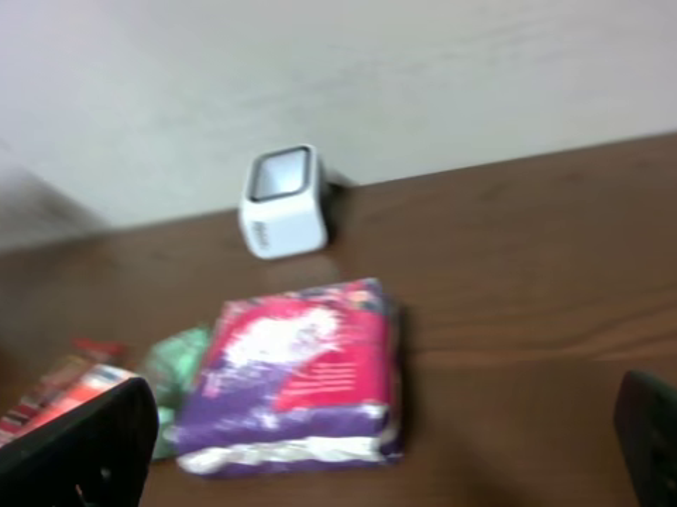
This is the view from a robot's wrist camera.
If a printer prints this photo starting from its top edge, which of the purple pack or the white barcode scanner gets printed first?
the white barcode scanner
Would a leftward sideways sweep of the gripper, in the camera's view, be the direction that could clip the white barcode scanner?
yes
